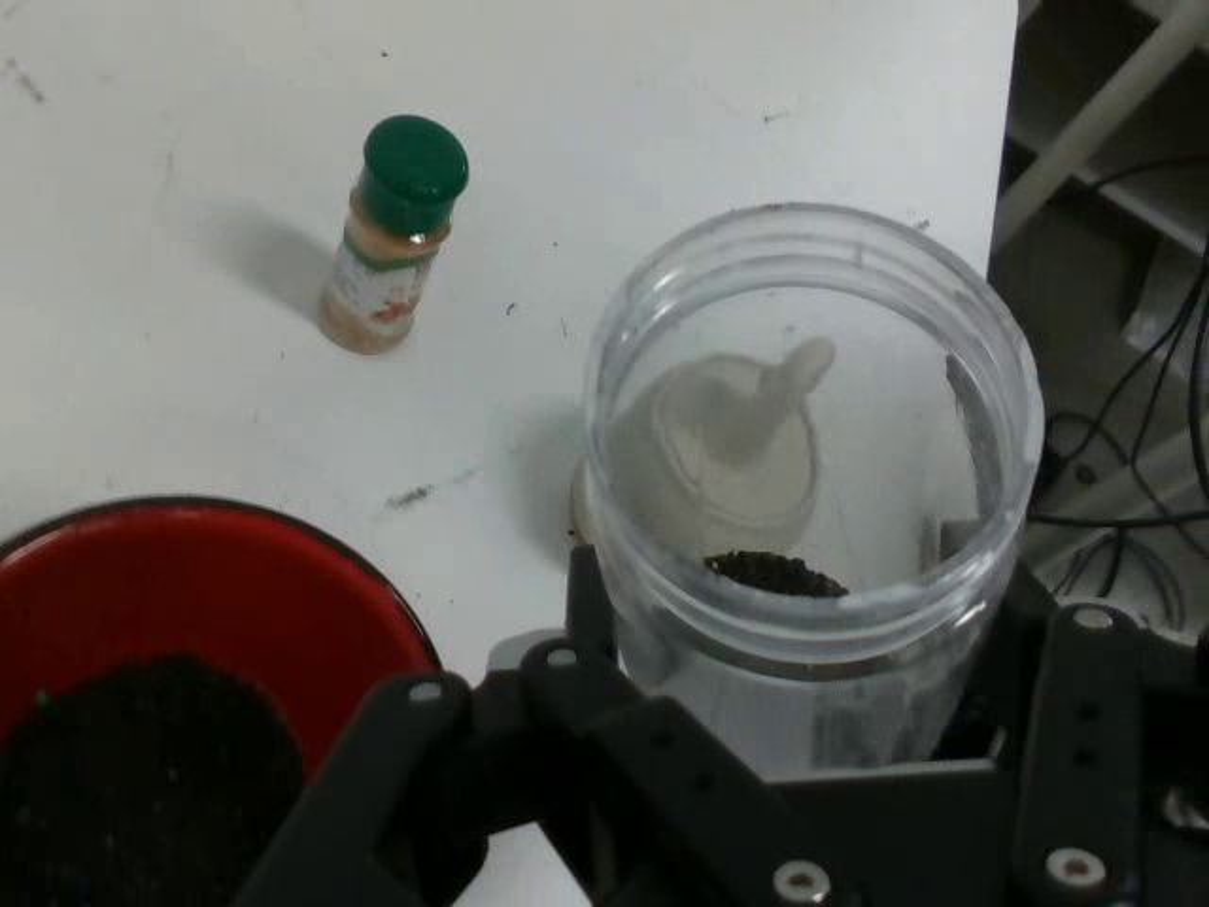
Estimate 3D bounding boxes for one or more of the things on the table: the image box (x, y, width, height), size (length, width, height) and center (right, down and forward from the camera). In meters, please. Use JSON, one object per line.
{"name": "spice bottle", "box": [319, 115, 149, 238], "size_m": [0.035, 0.034, 0.099], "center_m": [-0.081, -0.075, 0.426]}

